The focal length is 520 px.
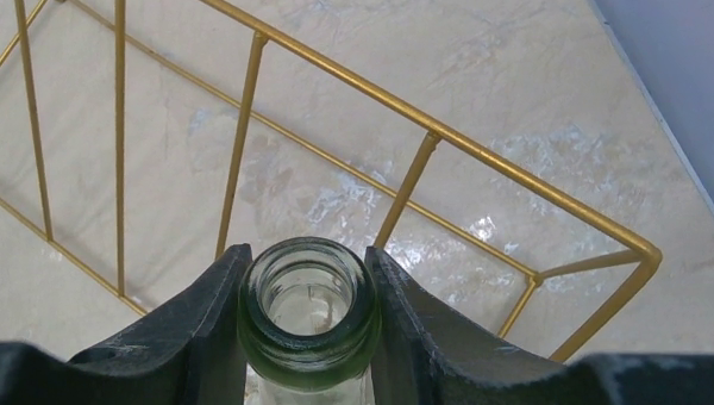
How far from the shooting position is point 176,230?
0.422 metres

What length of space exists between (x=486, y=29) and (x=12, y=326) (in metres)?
0.472

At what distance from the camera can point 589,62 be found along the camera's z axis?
0.399 metres

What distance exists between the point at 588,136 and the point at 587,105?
24 millimetres

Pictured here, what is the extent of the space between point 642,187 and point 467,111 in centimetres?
13.2

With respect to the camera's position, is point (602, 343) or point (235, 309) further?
point (602, 343)

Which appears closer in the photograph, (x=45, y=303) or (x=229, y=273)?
(x=229, y=273)

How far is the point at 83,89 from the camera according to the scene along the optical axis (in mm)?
461

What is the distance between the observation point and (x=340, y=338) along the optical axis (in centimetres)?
11.3

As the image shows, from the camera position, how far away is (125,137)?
444mm

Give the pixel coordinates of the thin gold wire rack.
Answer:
(258, 36)

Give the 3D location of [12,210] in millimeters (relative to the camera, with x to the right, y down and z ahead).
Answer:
(-316, 7, 446)

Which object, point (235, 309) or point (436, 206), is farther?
point (436, 206)

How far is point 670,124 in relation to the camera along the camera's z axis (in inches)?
15.18

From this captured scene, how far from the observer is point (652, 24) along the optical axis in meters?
0.378

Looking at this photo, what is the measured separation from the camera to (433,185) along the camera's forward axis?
0.398 meters

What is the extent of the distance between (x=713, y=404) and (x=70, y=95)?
20.81 inches

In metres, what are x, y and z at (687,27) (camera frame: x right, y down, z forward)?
(0.213, -0.113, 0.349)
